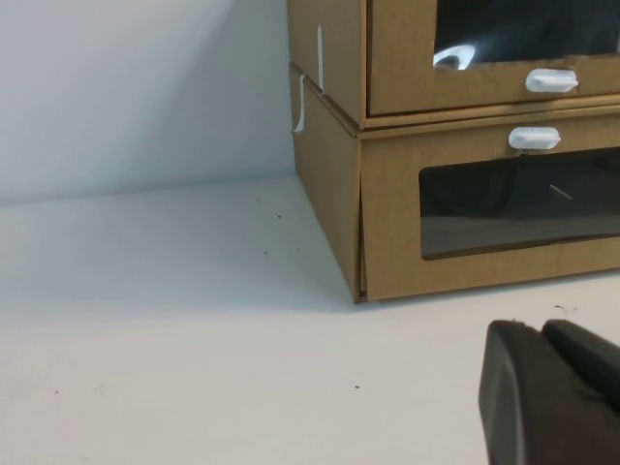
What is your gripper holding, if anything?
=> No object can be seen held in the gripper.
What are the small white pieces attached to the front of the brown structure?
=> They look like handles, one on the upper section and one on the lower section.
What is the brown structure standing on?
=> It is standing on a pale, flat surface.
Okay, the spot located at (407, 58) versus pixel (84, 302): which one's closer to the camera?
=> The spot located at (407, 58).
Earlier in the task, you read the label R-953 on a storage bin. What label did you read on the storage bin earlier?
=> The label on the storage bin was R-953.
What's the range from the camera to pixel (569, 265)?
=> Around 499 millimeters.
